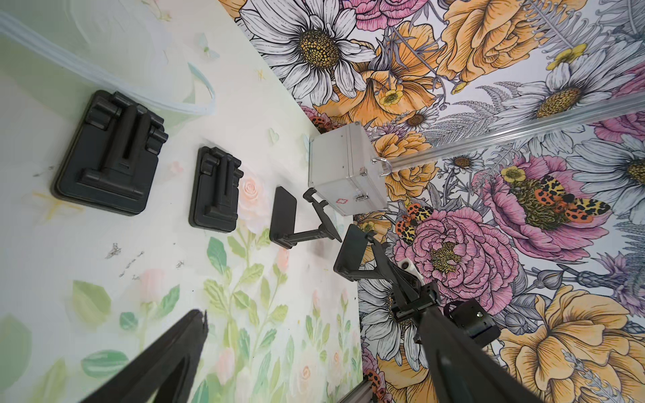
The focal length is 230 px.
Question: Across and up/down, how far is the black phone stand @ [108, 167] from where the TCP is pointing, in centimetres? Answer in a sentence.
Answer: Lining up the fingers on the black phone stand @ [108, 167] means moving them 19.6 centimetres to the left and 1.3 centimetres up.

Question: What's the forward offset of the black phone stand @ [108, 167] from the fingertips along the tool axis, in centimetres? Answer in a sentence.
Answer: Moving straight along its axis, the tool tip reaches the level of the black phone stand @ [108, 167] after 14.0 centimetres.

